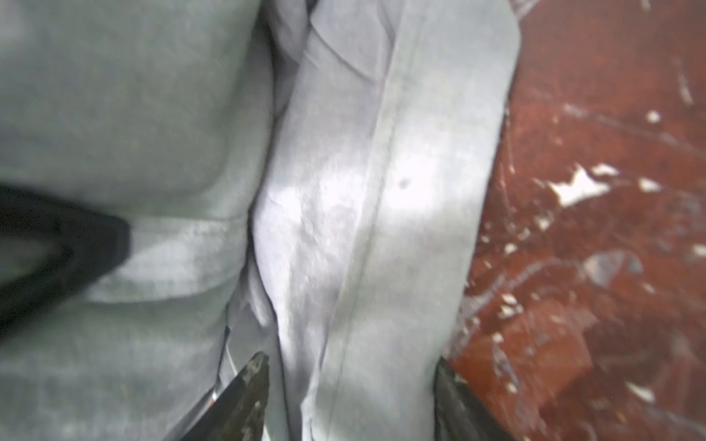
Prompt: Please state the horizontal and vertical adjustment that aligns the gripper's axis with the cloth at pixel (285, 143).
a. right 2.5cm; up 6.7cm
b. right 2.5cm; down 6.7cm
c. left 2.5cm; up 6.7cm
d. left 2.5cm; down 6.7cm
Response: c.

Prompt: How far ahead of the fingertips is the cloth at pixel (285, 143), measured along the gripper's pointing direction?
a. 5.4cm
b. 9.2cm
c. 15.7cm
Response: a.

